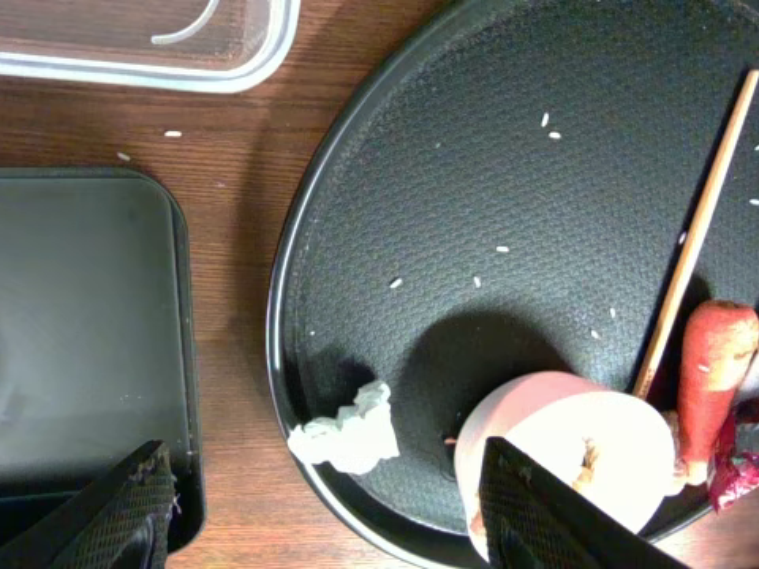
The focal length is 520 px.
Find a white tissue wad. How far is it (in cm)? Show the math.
Position in the image: (351, 440)
Endpoints: (309, 463), (389, 415)
Apparent size = sqrt((389 - 309)**2 + (463 - 415)**2) = 93 px
Real size ~ 4.8 cm
Distance from the camera = focal length * real size / apparent size = 520 * 4.8 / 93 = 26.8 cm
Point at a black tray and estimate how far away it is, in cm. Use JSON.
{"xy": [443, 182], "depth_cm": 25.0}
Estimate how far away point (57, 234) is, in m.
0.230
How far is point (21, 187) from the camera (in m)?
0.221
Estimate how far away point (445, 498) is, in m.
0.316
